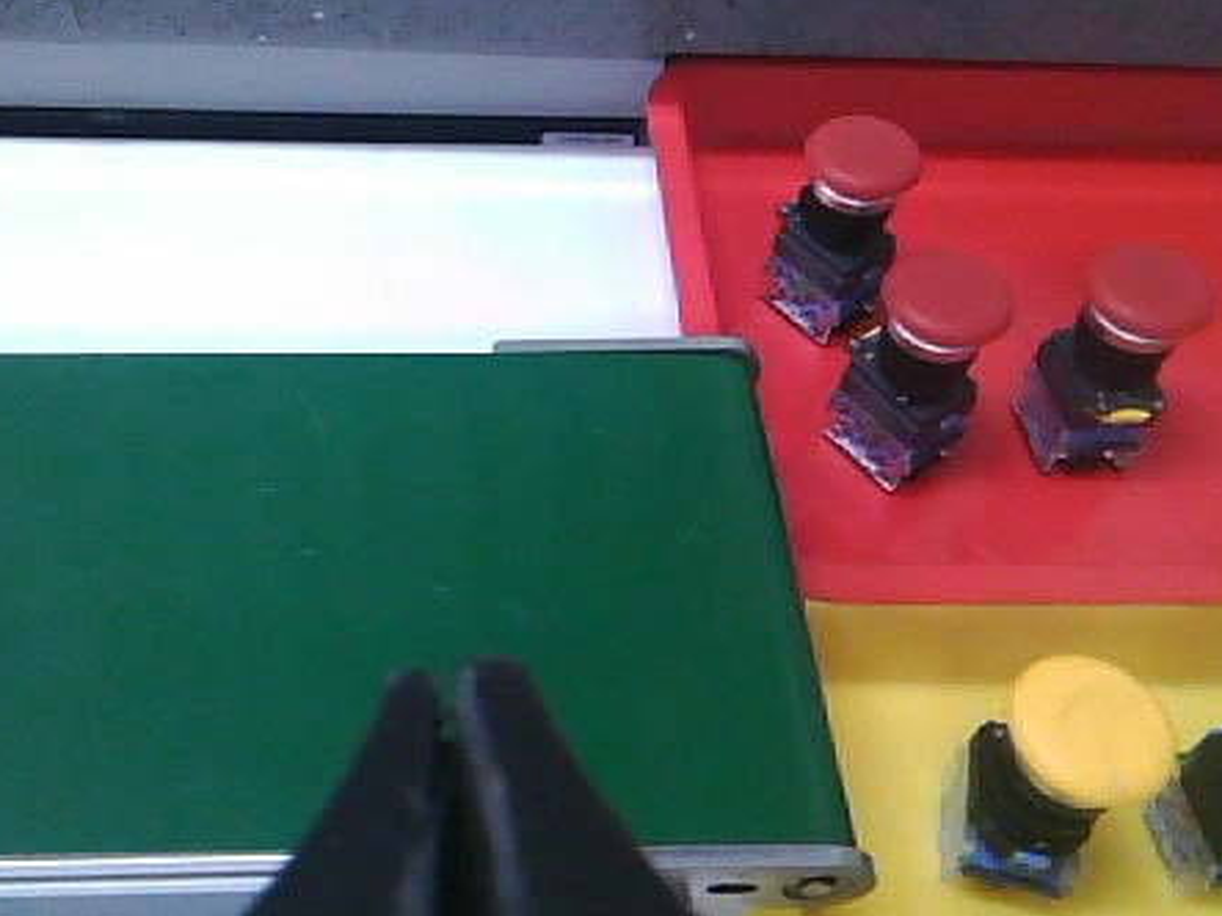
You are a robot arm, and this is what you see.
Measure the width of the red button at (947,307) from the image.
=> Approximately 36 mm
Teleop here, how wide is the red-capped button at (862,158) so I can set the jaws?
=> Approximately 35 mm
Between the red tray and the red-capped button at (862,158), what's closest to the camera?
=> The red-capped button
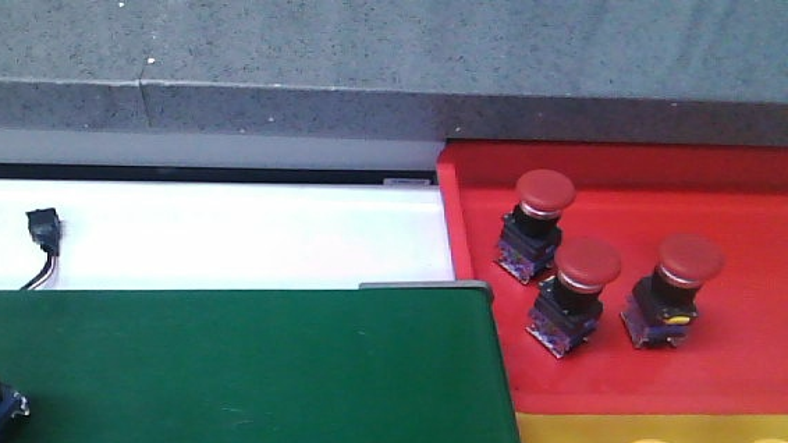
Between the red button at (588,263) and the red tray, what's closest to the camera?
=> The red button
